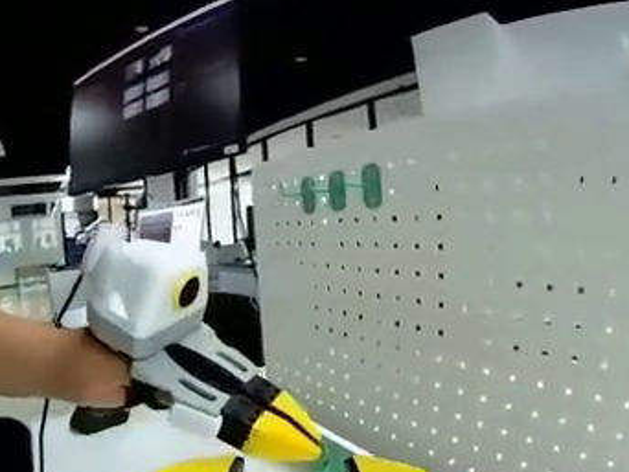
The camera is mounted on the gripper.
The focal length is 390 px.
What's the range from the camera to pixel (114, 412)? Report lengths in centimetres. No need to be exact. 49 centimetres
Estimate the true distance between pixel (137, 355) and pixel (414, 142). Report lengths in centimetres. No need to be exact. 29 centimetres
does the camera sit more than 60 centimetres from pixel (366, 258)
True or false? False
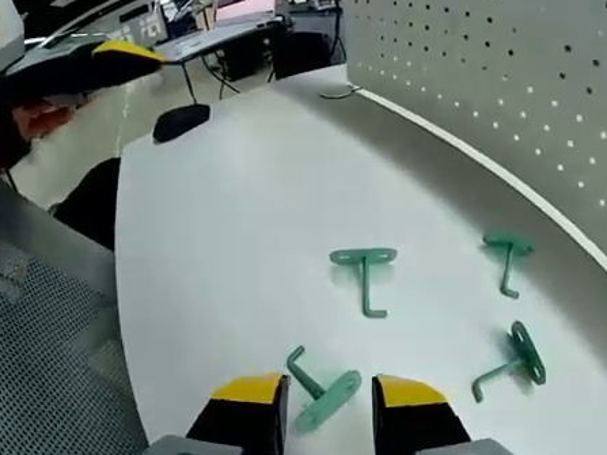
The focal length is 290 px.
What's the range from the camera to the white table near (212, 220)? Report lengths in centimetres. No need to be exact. 25 centimetres
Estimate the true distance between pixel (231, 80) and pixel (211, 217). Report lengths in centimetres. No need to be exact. 358 centimetres
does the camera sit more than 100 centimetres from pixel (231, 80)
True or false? True
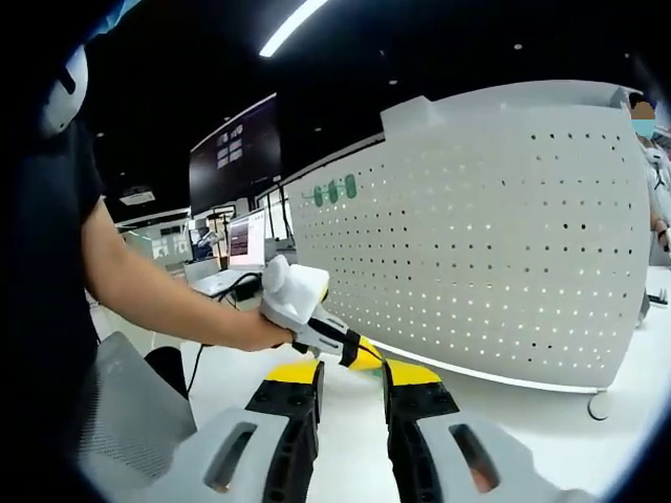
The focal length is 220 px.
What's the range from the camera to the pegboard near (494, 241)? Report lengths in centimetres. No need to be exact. 23 centimetres
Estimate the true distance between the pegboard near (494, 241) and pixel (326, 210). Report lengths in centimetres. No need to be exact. 33 centimetres
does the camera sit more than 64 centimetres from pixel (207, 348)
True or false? False
